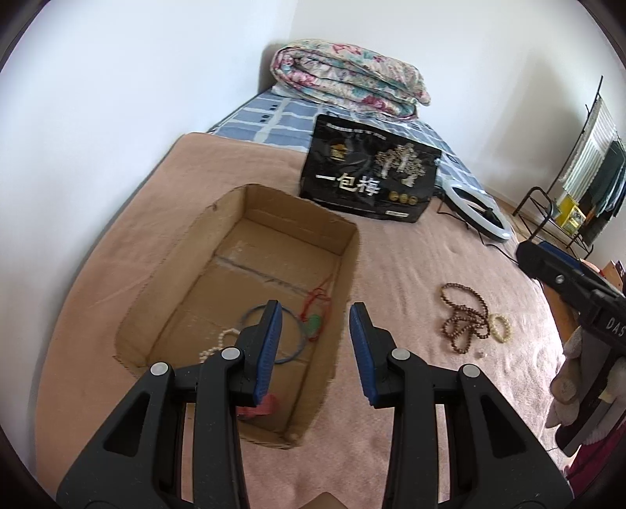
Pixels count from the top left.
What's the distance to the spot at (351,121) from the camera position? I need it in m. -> The spot at (351,121) lies at roughly 0.334 m from the camera.
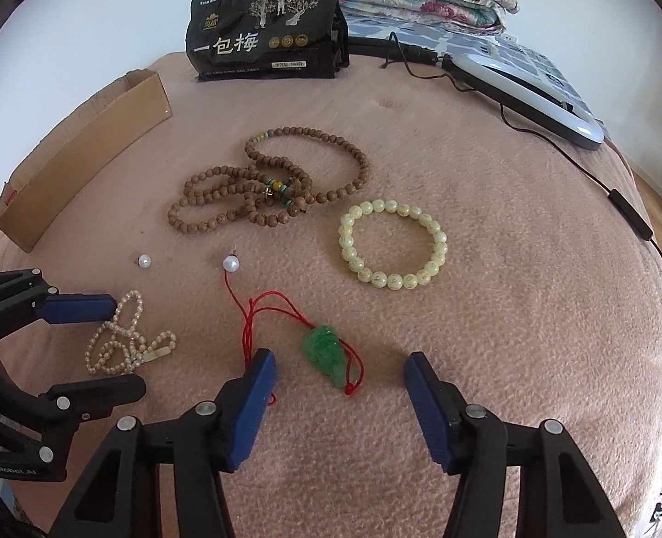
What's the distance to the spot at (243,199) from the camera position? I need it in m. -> The spot at (243,199) lies at roughly 0.175 m from the camera.
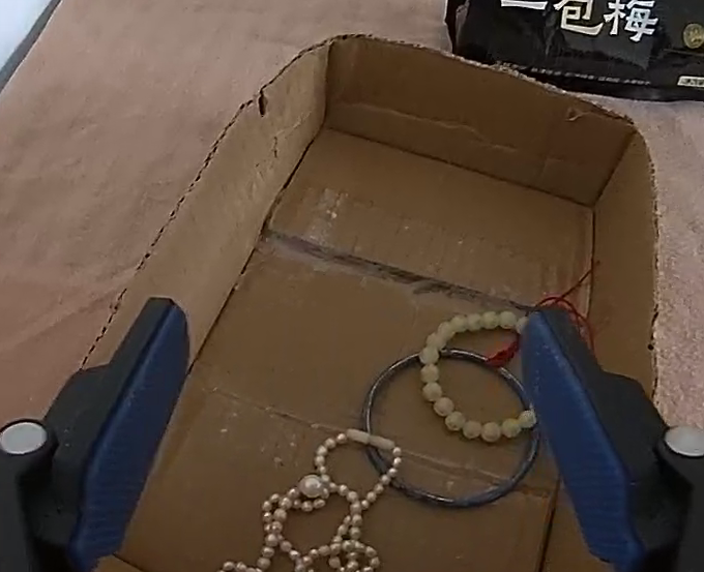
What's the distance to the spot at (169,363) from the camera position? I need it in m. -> The spot at (169,363) lies at roughly 0.103 m from the camera.
